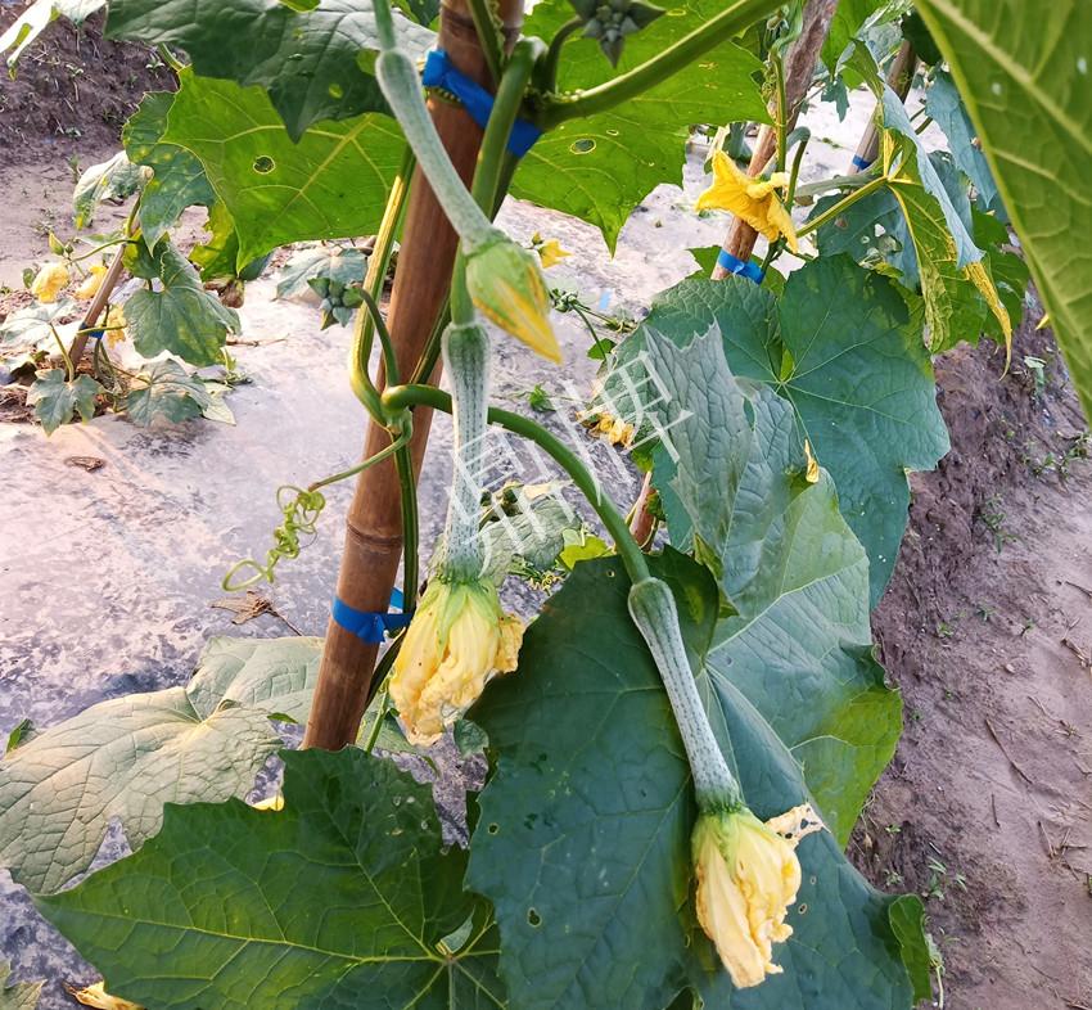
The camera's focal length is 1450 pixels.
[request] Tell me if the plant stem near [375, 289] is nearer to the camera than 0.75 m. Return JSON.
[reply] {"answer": true}
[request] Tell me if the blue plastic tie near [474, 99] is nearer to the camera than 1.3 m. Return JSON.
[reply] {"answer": true}
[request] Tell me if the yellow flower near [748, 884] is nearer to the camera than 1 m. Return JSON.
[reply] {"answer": true}
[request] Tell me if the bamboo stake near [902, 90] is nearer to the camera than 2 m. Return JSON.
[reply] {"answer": true}
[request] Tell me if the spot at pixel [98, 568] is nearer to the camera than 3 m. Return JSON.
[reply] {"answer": true}
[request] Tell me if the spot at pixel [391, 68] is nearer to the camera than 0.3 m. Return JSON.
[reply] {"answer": false}
